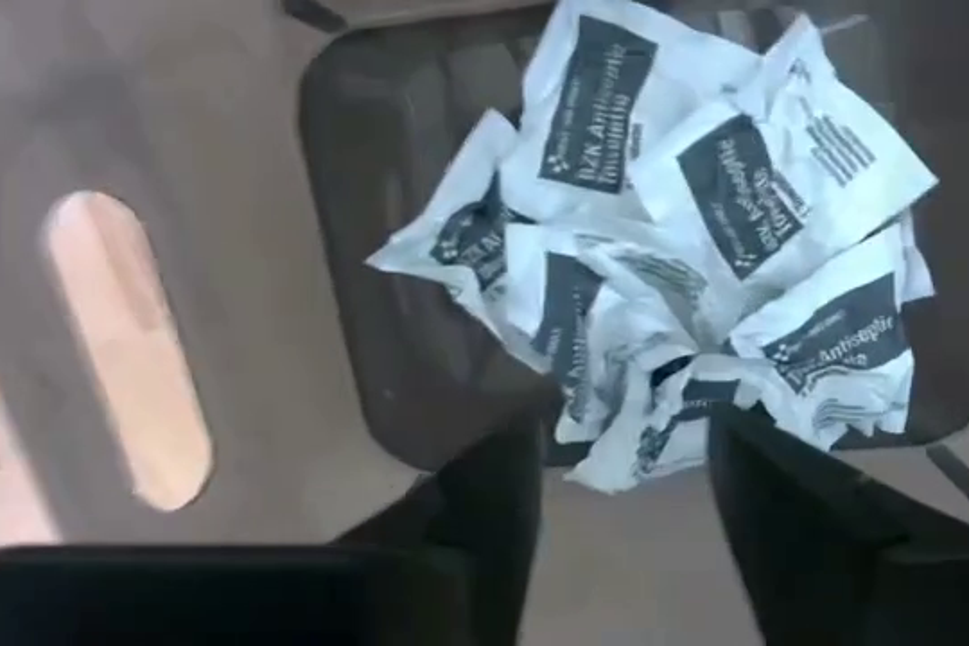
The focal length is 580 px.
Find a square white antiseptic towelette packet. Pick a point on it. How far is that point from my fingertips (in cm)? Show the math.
Where the fingertips would meet: pixel (625, 425), depth ≈ 10.9 cm
Square white antiseptic towelette packet: pixel (783, 173), depth ≈ 12.5 cm
Ahead = object depth - fingertip depth = 12.5 - 10.9 = 1.6 cm
Right of the fingertips ≈ 3.6 cm
Down from the fingertips ≈ -5.2 cm
Distance = sqrt(ahead^2 + right^2 + down^2) = sqrt(1.6^2 + 3.6^2 + (-5.2)^2) = 6.5 cm
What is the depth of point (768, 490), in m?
0.08
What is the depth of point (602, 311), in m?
0.13
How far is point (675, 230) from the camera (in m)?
0.13
